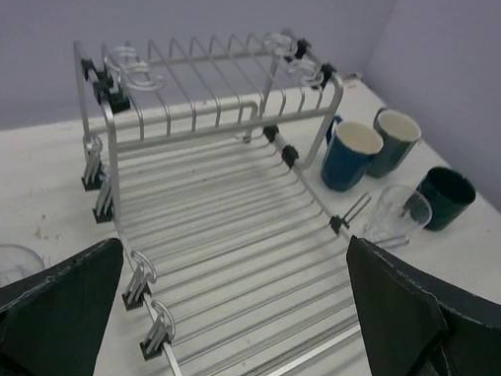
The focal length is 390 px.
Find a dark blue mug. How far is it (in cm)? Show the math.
Location: (355, 143)
Edge pixels: (330, 188), (362, 124)
Size in the image = sqrt((362 - 330)^2 + (188 - 124)^2) = 72 px
Real size ≈ 12.5 cm
Depth = focal length * real size / size in the image = 390 * 12.5 / 72 = 67.7 cm
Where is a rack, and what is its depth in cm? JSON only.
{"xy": [234, 246], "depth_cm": 59.3}
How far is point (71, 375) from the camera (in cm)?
10.8
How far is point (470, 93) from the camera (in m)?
0.820
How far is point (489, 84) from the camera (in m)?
0.782
